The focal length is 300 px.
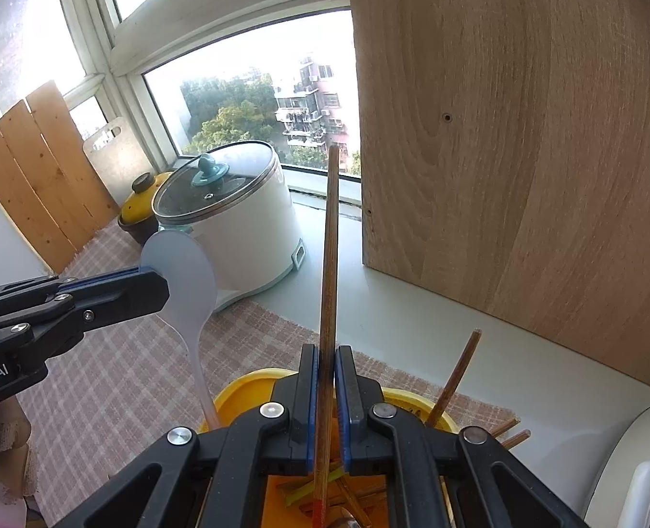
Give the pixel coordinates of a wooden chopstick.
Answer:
(330, 247)

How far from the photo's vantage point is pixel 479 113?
198 millimetres

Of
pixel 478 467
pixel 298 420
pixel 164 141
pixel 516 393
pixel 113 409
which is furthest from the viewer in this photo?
pixel 164 141

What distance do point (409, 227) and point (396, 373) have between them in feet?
0.515

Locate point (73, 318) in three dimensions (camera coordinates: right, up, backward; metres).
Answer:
(-0.095, -0.020, -0.081)

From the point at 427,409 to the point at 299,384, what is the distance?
0.272 ft

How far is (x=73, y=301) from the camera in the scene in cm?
8.4

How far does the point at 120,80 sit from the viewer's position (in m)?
0.518

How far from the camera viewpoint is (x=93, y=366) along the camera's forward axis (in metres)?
0.346

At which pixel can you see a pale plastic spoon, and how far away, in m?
(181, 272), 0.121 m

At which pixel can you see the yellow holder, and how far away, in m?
(240,389), 0.164 m

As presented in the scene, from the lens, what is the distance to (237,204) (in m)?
0.292

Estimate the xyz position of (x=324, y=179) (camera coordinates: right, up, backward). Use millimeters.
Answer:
(-1, 153, -519)

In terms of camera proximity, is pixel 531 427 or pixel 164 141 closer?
pixel 531 427

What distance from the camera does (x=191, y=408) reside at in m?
0.289

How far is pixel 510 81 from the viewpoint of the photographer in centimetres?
16.4

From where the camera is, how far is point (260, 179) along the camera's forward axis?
0.303 m

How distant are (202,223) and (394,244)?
215 mm

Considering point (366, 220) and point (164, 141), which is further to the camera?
point (164, 141)

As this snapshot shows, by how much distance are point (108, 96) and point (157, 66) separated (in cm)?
19.9
